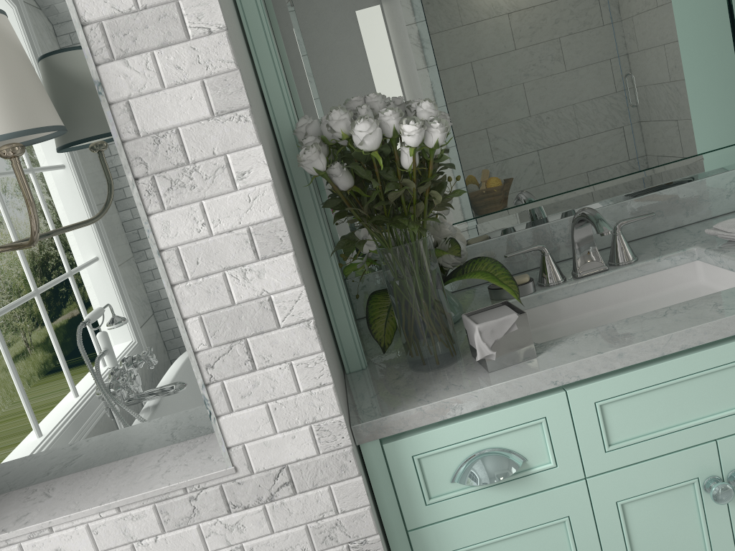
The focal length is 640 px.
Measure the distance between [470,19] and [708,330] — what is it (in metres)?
1.10

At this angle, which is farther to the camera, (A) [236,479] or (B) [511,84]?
(B) [511,84]

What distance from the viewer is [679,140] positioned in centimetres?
200

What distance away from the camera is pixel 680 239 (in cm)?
192

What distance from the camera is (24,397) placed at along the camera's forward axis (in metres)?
1.36

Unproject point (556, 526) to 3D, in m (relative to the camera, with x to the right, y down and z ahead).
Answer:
(0.42, 0.61, 1.40)

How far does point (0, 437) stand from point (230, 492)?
54 centimetres

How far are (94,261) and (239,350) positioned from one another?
39cm

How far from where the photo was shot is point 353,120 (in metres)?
1.30

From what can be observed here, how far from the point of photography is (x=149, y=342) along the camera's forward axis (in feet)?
4.46

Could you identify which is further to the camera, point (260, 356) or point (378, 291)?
point (378, 291)

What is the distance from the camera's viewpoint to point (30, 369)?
1.35 meters

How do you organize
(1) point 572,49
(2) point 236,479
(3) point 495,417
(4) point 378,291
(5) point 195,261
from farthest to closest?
1. (1) point 572,49
2. (4) point 378,291
3. (3) point 495,417
4. (2) point 236,479
5. (5) point 195,261

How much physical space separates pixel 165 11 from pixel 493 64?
1119 millimetres

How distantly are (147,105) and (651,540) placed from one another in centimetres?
140

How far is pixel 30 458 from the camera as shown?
54.4 inches

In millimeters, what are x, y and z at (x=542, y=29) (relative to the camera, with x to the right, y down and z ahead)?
(527, -660, 1910)

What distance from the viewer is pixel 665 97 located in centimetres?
198

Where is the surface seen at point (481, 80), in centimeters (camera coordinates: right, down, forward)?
(35, -51, 192)

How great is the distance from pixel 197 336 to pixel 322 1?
3.68 ft

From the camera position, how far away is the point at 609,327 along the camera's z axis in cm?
144

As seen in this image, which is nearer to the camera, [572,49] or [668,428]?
[668,428]

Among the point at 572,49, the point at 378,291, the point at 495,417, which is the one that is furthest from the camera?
the point at 572,49
